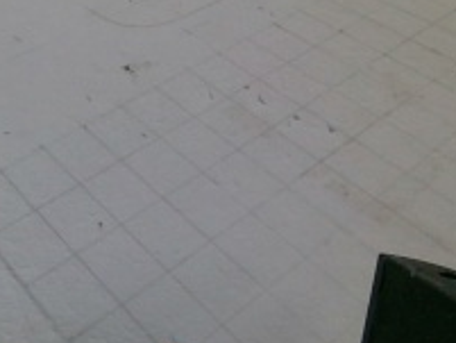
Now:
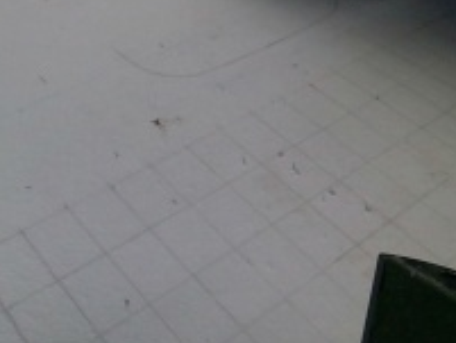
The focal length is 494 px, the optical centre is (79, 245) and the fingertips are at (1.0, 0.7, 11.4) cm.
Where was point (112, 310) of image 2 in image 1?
[86, 231]
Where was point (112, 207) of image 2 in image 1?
[85, 144]
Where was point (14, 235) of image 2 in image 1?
out of view
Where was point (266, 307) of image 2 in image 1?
[232, 220]
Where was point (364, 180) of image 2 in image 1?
[327, 105]
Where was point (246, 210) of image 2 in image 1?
[213, 138]
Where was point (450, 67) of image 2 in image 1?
out of view
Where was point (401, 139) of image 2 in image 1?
[365, 66]
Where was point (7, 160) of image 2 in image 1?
out of view
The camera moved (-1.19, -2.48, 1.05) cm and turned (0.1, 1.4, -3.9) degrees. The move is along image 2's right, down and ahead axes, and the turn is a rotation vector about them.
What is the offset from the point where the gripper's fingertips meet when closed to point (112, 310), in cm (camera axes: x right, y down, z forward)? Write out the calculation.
Match in image 1: (86, 231)
Lens distortion: small
With the camera's turn undone = (86, 231) rotated by (-0.1, -1.4, 3.9) degrees = (75, 232)
Disparity in y = 232 - 310 = -78 px
Pixels from centre = 232 - 245 = -13 px
Depth = (focal length · move down - pixels from centre · move ahead) / disparity = (494 · (-2.48) - (-13) · 1.05) / (-78) = (-1225.12 - (-13.65)) / (-78) = -1211.47 / (-78) = 15.5 cm
Right of the camera = (x - centre x) · depth / focal length = (112 - 79) · 15.5 / 494 = 1.0 cm
Down from the camera = (y - centre y) · depth / focal length = (310 - 245) · 15.5 / 494 = 2.0 cm
From the fingertips = (right, down, depth) - fingertips = (1.0, 2.0, 15.5) - (1.0, 0.7, 11.4) = (0.0, 1.3, 4.1) cm
Is that point where the fingertips would close? no
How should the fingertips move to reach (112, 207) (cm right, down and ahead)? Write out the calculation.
Match in image 1: (85, 144)
Lens distortion: small
With the camera's turn undone = (85, 144) rotated by (-0.1, -1.4, 3.9) degrees = (80, 145)
Disparity in y = 145 - 207 = -62 px
Pixels from centre = 145 - 245 = -100 px
Depth = (focal length · move down - pixels from centre · move ahead) / disparity = (494 · (-2.48) - (-100) · 1.05) / (-62) = (-1225.12 - (-105)) / (-62) = -1120.12 / (-62) = 18.1 cm
Right of the camera = (x - centre x) · depth / focal length = (112 - 79) · 18.1 / 494 = 1.2 cm
Down from the camera = (y - centre y) · depth / focal length = (207 - 245) · 18.1 / 494 = -1.4 cm
From the fingertips = (right, down, depth) - fingertips = (1.2, -1.4, 18.1) - (1.0, 0.7, 11.4) = (0.2, -2.1, 6.7) cm
Is that point where the fingertips would close? no
